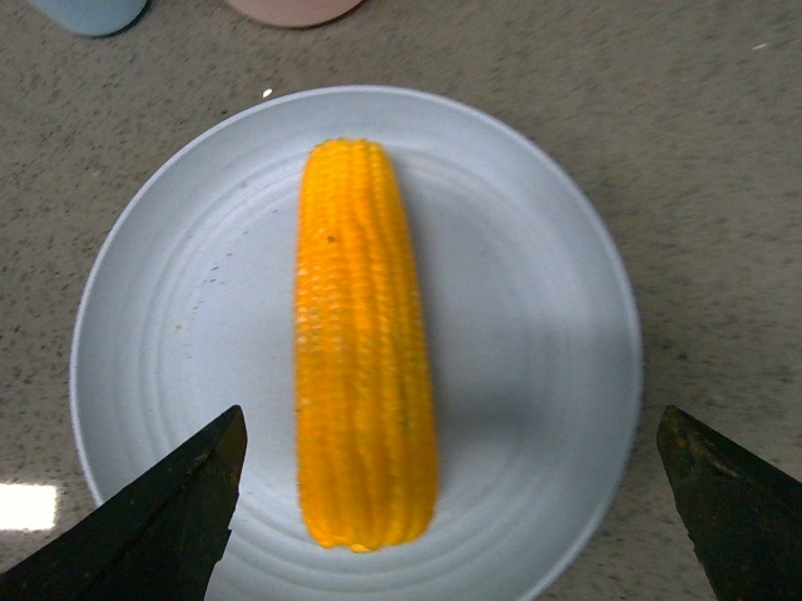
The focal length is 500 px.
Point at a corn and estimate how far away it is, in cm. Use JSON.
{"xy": [366, 443], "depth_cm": 16.3}
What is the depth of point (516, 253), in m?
0.214
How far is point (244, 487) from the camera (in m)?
0.205
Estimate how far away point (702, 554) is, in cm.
8.9
